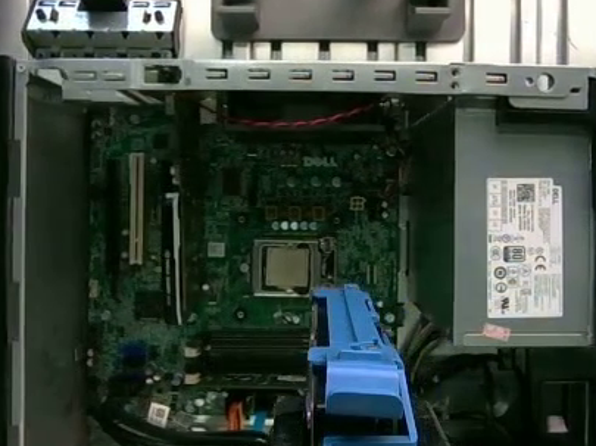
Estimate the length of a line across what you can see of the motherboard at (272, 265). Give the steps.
Physical size ≈ 24.5 cm
Edges: (90, 263), (400, 267)
Size in the image = √((400 − 90)² + (267 − 263)²) = 310 px
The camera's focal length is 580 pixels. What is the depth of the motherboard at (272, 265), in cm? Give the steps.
Distance = focal length × physical size / size in the image = 580 × 24.5 / 310 = 45.8 cm
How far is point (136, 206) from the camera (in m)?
0.445
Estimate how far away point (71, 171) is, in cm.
42.7
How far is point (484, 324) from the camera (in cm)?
32.3
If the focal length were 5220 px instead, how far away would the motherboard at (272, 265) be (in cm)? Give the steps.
Distance = focal length × physical size / size in the image = 5220 × 24.5 / 310 = 412.5 cm
